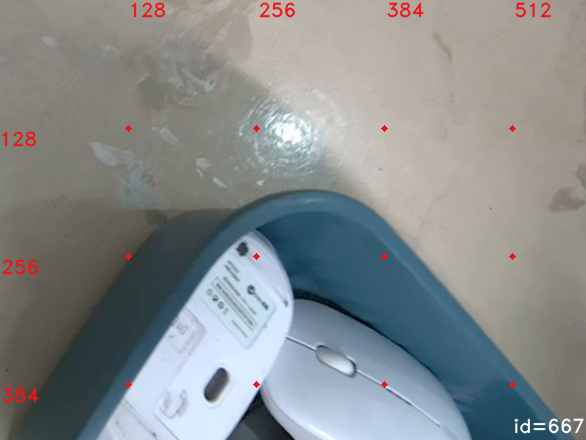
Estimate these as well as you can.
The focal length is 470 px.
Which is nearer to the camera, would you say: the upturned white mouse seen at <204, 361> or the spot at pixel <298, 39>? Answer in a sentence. Pretty sure it's the upturned white mouse seen at <204, 361>.
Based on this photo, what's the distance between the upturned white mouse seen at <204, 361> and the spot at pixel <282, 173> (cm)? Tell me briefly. About 8.7 cm.
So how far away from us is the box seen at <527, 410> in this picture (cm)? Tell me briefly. Somewhere near 22.1 cm.
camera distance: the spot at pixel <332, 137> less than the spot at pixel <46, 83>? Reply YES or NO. NO
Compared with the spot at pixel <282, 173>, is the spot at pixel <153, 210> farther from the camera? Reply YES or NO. NO
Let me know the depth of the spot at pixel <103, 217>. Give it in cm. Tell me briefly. Around 16.5 cm.
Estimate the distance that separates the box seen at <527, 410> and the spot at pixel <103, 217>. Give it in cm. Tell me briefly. About 17.5 cm.
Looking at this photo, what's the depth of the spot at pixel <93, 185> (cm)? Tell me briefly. Around 16.1 cm.
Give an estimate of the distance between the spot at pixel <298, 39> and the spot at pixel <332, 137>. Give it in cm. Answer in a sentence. It comes to 4.4 cm.
